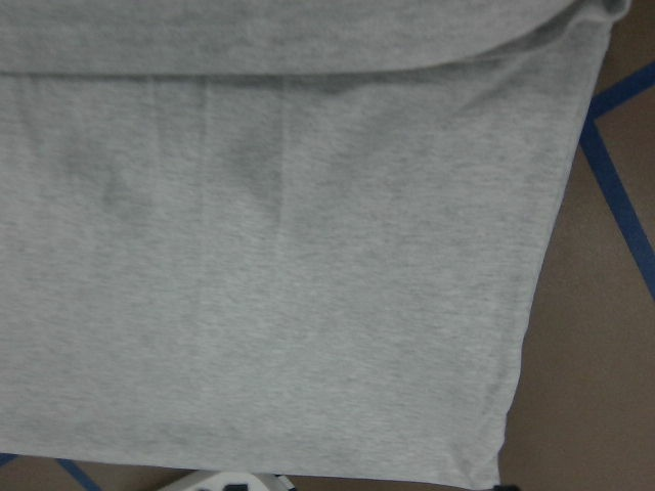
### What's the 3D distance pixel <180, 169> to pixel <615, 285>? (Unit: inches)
It comes to 9.4 inches.

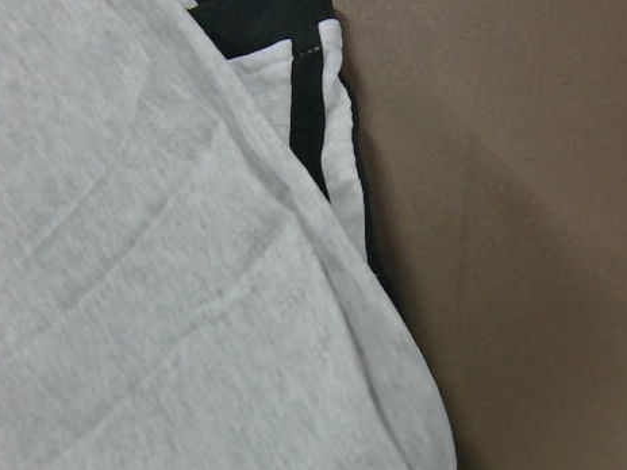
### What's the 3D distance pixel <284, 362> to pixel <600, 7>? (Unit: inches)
It comes to 6.1 inches.

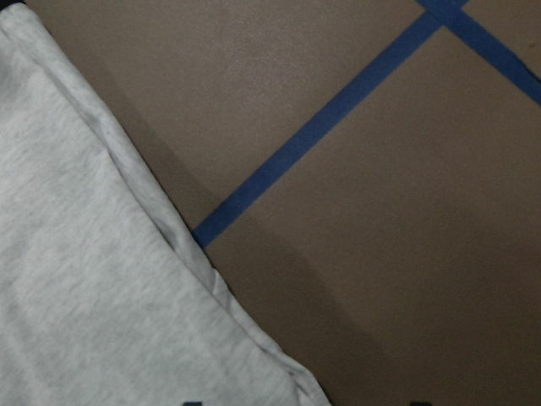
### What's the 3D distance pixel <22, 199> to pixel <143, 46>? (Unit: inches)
It comes to 3.8 inches.

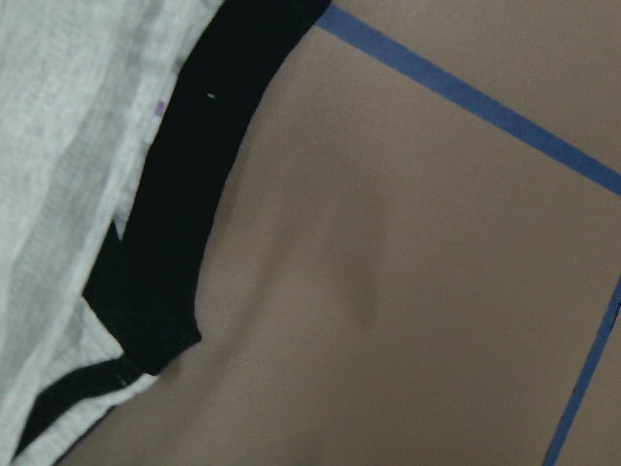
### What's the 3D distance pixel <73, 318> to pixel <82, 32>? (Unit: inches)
It comes to 3.8 inches.

